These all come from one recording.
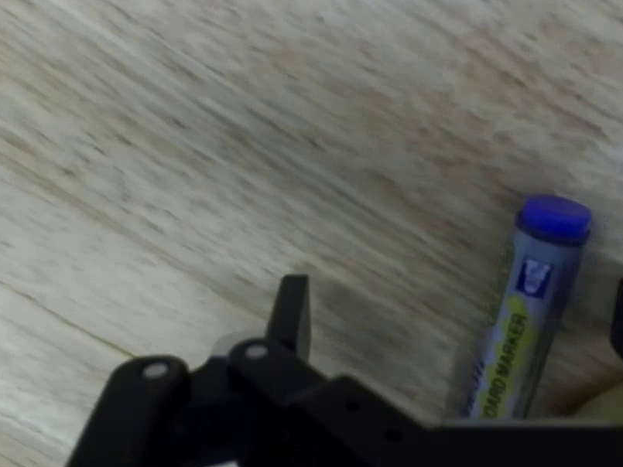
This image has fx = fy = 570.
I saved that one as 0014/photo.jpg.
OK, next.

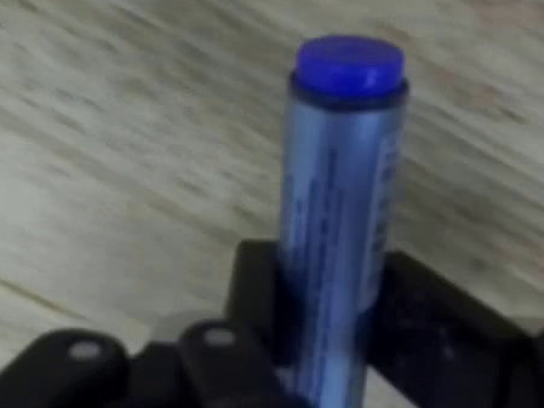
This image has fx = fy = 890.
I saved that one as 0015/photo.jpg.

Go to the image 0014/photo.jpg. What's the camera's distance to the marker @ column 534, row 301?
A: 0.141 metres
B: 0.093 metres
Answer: A
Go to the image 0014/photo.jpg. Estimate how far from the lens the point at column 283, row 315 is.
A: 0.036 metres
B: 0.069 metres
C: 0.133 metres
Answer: C
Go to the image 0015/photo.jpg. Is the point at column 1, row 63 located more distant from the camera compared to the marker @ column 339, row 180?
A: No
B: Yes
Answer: B
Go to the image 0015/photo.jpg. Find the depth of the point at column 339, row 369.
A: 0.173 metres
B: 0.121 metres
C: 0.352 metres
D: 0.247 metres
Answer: B
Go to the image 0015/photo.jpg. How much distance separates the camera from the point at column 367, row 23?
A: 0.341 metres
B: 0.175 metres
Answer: B
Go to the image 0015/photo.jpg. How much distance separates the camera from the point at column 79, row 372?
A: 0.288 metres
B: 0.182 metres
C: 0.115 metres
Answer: C
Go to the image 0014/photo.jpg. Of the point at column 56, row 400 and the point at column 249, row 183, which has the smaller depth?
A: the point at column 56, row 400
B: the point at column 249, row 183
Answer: B
